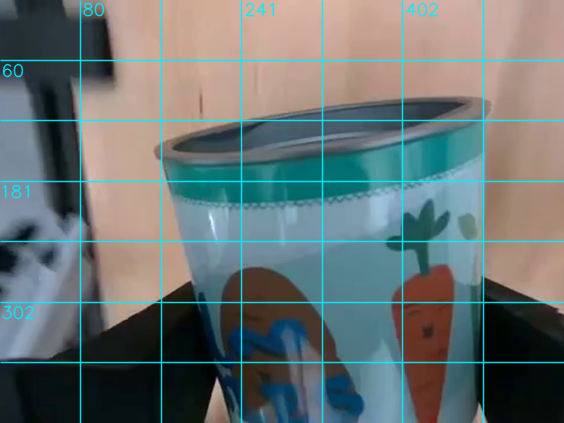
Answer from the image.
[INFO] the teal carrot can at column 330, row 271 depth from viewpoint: 5.6cm
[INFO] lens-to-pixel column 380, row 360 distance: 6.1cm
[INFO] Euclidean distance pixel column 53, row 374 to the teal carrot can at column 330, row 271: 3.5cm
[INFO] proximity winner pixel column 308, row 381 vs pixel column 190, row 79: Pixel column 308, row 381
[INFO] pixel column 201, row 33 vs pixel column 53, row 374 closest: Pixel column 53, row 374
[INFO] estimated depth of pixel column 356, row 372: 6.1cm
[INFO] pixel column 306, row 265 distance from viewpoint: 5.6cm
